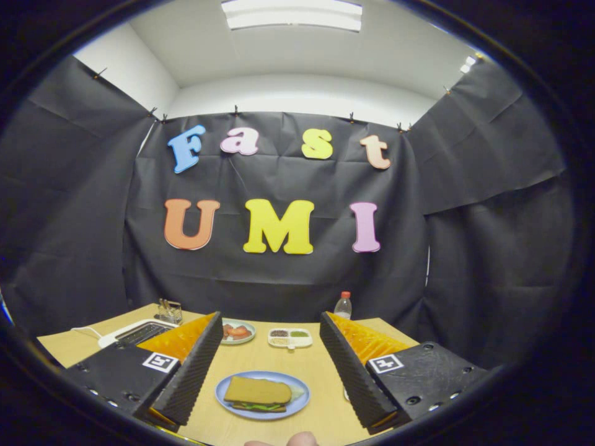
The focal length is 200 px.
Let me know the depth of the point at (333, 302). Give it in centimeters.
94.7
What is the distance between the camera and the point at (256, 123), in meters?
1.107
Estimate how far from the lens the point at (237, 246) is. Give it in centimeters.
95.9
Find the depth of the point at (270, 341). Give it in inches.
22.8
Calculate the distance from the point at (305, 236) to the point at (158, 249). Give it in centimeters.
79.4
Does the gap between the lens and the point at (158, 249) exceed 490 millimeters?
yes
